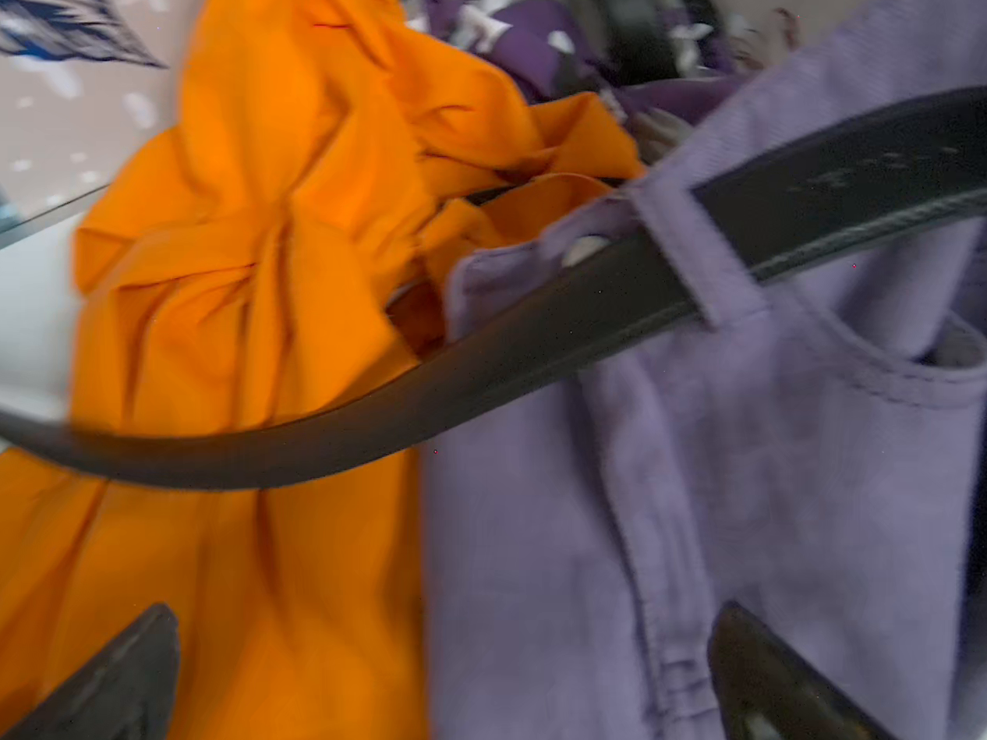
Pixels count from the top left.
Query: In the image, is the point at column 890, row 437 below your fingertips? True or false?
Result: false
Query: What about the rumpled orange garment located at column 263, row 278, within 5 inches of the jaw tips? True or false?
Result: false
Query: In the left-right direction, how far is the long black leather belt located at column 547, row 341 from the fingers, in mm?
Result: right 32 millimeters
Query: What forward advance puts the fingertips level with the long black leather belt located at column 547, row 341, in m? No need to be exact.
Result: 0.08 meters
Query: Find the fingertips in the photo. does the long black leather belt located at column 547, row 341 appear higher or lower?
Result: higher
